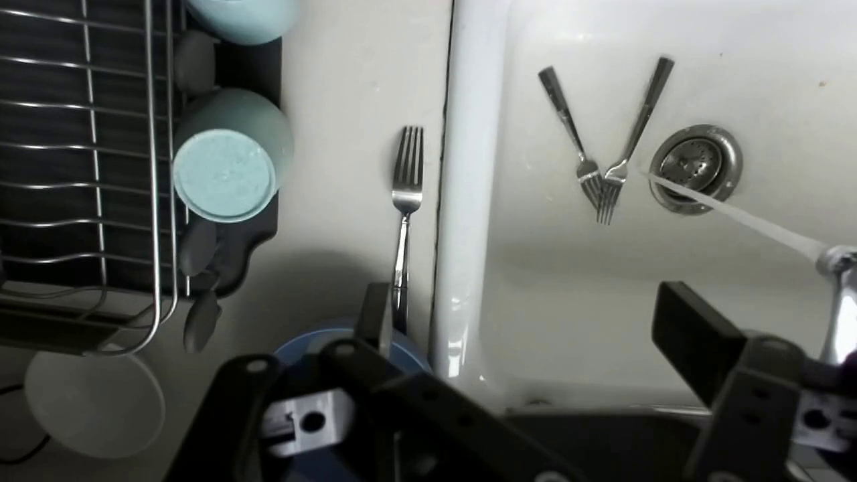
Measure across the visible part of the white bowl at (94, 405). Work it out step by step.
Physical size ≈ 13.5 cm
Edges: (28, 404), (165, 408)
Size in the image = sqrt((165 - 28)^2 + (408 - 404)^2) = 137 px
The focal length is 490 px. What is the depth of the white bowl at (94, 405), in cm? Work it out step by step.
Distance from the camera = focal length * physical size / size in the image = 490 * 13.5 / 137 = 48.3 cm
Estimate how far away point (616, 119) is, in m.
0.587
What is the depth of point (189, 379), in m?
0.503
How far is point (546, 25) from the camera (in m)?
0.543
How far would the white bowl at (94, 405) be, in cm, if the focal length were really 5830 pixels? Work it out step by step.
Distance from the camera = focal length * physical size / size in the image = 5830 * 13.5 / 137 = 574.5 cm
